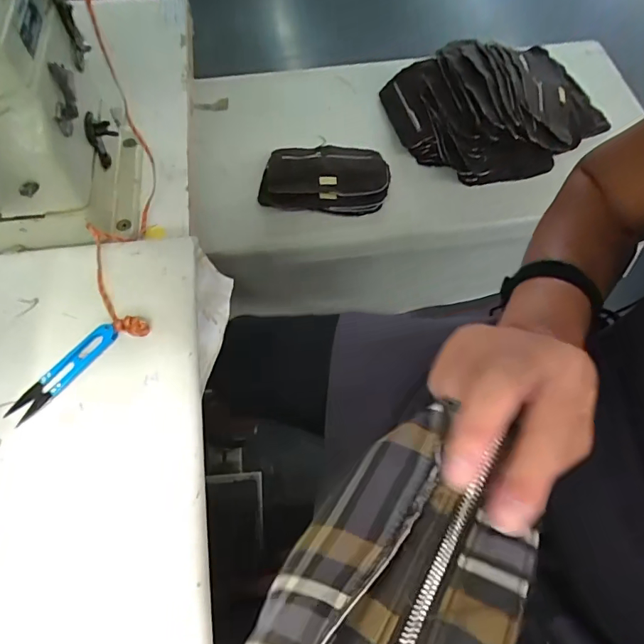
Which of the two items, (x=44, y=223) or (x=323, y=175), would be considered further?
(x=323, y=175)

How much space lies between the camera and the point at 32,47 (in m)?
0.343

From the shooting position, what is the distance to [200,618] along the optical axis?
0.297 metres

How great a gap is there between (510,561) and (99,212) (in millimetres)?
422

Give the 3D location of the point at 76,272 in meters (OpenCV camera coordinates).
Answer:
(-0.223, -0.045, 0.406)

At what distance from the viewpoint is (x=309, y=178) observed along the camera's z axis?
0.751 meters

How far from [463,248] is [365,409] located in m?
0.358

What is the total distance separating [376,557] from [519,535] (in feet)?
0.222

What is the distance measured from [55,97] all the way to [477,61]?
2.235 ft

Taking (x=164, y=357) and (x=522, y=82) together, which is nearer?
(x=164, y=357)

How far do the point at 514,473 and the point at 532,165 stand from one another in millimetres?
684

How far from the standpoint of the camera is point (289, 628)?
6.56 inches

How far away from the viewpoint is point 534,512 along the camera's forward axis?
204 mm

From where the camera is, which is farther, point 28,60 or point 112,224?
point 112,224

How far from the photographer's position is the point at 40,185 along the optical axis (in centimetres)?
36.6

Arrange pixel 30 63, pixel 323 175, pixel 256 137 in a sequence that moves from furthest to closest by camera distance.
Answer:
pixel 256 137 → pixel 323 175 → pixel 30 63

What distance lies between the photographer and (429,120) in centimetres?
77.8

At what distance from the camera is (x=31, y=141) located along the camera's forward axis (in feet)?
1.105

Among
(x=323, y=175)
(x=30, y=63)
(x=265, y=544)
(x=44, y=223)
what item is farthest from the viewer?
(x=265, y=544)

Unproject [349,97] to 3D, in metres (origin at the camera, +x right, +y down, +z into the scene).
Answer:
(0.056, -0.463, 0.922)

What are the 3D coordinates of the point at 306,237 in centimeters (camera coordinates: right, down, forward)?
(-2.5, -13.2, 70.4)

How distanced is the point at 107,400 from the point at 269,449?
71.6 centimetres

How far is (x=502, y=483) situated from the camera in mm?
210
